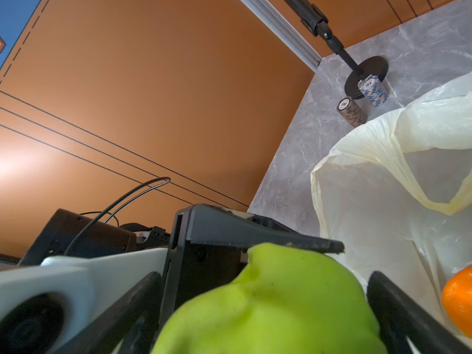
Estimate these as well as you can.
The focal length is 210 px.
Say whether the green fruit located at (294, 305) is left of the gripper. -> no
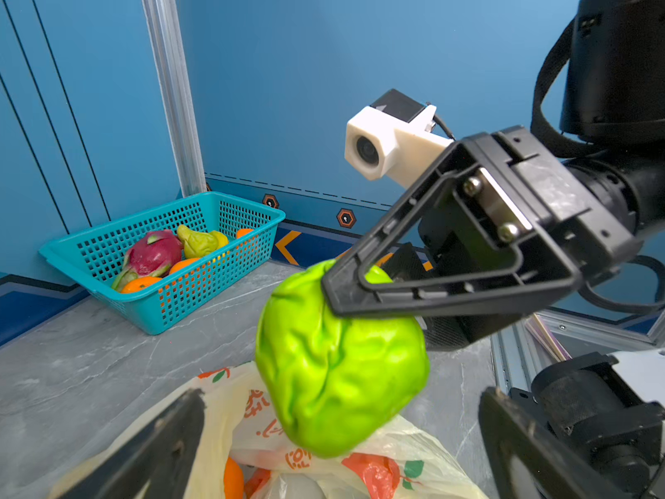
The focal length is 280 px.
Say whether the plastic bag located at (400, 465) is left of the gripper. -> no
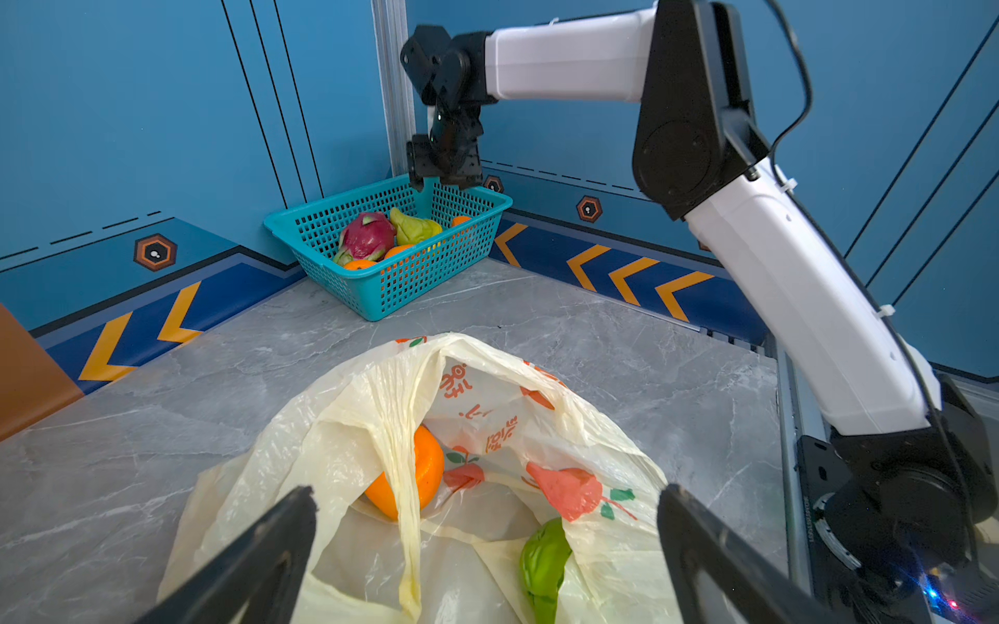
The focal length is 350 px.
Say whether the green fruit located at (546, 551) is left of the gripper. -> no
